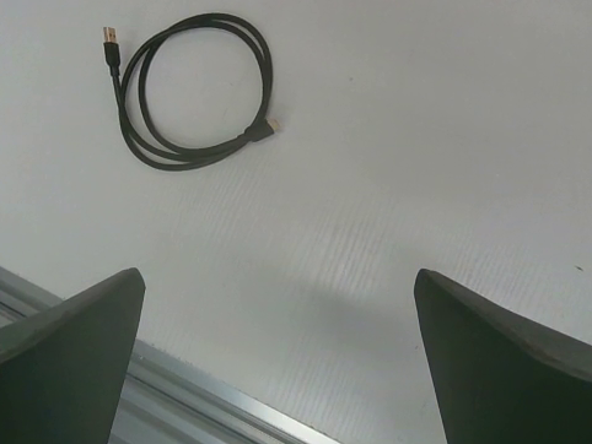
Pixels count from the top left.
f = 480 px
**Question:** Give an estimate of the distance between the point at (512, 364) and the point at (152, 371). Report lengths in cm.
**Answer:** 35.0

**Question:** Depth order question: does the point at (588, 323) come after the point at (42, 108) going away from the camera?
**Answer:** No.

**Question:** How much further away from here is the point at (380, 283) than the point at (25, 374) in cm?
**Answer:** 27.6

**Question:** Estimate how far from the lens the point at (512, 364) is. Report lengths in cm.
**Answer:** 8.8

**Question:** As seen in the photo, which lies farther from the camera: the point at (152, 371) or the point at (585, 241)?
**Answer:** point at (152, 371)

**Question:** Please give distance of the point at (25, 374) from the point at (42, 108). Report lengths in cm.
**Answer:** 42.2

